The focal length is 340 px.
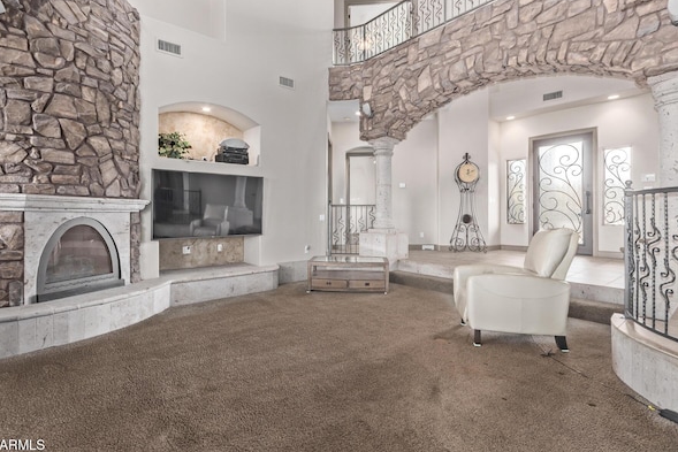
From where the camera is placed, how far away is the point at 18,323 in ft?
9.08

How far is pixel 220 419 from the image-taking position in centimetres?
185

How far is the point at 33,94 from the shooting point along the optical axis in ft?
10.3

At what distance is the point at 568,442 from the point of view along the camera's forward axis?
1705mm

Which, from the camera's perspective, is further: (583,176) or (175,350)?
(583,176)

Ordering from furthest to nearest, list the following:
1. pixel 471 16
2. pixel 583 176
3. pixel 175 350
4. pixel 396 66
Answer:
pixel 583 176, pixel 396 66, pixel 471 16, pixel 175 350

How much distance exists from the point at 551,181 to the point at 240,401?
23.5ft

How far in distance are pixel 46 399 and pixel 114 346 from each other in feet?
2.87

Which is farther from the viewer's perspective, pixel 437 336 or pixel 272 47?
pixel 272 47

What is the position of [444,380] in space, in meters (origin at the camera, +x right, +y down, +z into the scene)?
(0.70, 1.03, 2.31)

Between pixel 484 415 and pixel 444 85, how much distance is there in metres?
4.22

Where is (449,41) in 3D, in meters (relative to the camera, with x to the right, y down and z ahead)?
(1.53, -2.55, 4.75)

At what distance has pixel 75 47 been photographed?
339cm

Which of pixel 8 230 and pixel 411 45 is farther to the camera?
pixel 411 45

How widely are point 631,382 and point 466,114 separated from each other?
617cm

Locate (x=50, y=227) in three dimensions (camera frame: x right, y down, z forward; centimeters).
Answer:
(-276, 1, 321)

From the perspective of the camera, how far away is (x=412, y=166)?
313 inches

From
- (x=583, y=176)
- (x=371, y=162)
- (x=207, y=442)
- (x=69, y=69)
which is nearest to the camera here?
(x=207, y=442)

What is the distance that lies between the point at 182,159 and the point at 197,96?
2.99 ft

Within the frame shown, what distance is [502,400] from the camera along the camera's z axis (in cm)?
207

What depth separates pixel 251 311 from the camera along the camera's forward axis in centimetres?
400

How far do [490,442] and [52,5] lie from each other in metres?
4.96

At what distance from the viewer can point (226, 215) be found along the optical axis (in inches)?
196
